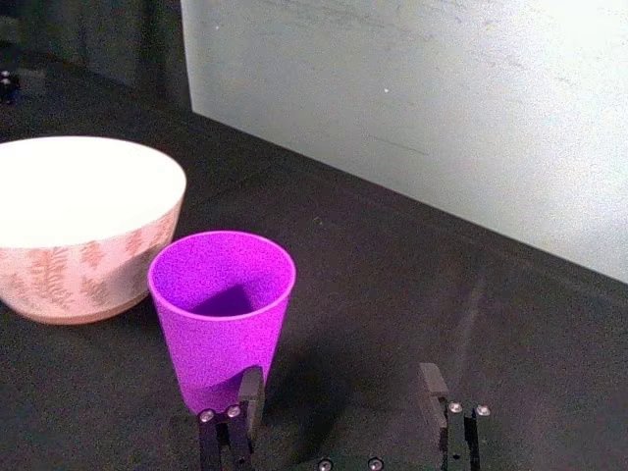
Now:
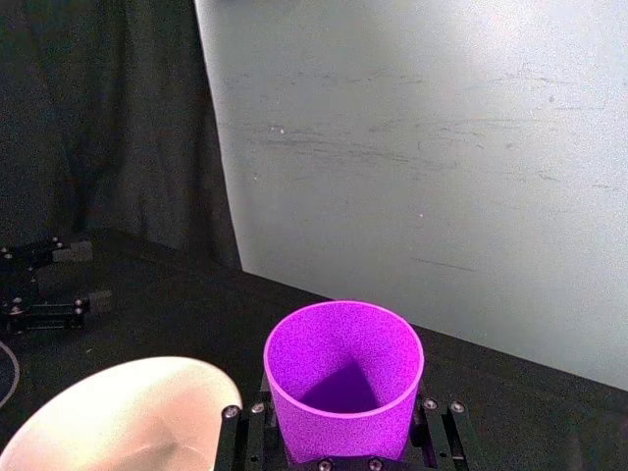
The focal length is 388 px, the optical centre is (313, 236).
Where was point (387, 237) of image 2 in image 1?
[348, 111]
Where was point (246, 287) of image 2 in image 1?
[198, 127]
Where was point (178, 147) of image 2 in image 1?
out of view
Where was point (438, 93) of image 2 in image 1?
out of view
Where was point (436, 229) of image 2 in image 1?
[398, 106]
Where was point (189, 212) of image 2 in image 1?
[139, 54]
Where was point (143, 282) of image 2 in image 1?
[84, 107]
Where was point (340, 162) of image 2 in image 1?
[311, 19]
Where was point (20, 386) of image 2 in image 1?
out of view
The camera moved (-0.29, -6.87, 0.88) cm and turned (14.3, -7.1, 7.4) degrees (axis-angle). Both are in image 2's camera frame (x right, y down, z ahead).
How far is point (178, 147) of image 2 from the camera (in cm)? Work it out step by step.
In image 1: out of view, so can't triangulate
Depth ~ 87.0 cm
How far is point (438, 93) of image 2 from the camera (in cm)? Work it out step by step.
In image 1: out of view, so can't triangulate
Depth ~ 64.4 cm
